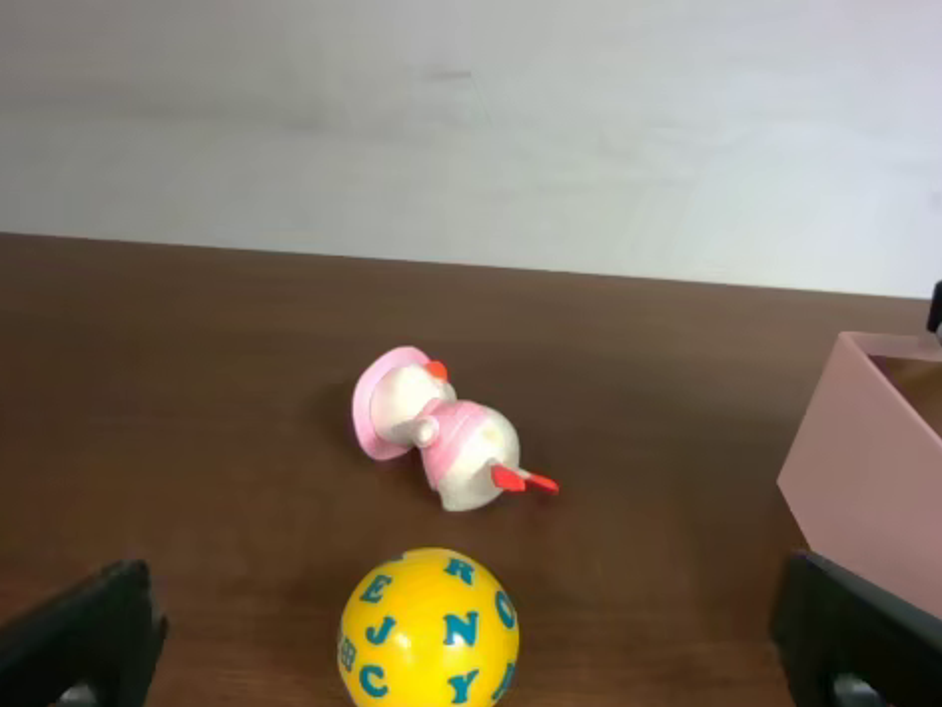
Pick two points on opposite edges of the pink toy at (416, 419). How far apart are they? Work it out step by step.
Real size ≈ 9.9 cm
Endpoints: (364, 375), (500, 490)
Apparent size = sqrt((500 - 364)^2 + (490 - 375)^2) = 178 px
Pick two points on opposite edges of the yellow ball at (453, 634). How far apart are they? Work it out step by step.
Real size ≈ 6.5 cm
Endpoints: (340, 634), (517, 634)
Apparent size = 517 - 340 = 177 px
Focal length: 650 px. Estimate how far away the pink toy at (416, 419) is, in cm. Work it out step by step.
Distance = focal length * real size / apparent size = 650 * 9.9 / 178 = 36.2 cm
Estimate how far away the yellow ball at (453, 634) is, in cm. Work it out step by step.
Distance = focal length * real size / apparent size = 650 * 6.5 / 177 = 23.9 cm
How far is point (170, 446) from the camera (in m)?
0.371
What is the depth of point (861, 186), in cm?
58.1
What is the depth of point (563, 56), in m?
0.531
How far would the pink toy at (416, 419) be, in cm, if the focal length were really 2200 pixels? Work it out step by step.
Distance = focal length * real size / apparent size = 2200 * 9.9 / 178 = 122.4 cm
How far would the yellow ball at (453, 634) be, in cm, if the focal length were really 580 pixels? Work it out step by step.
Distance = focal length * real size / apparent size = 580 * 6.5 / 177 = 21.3 cm
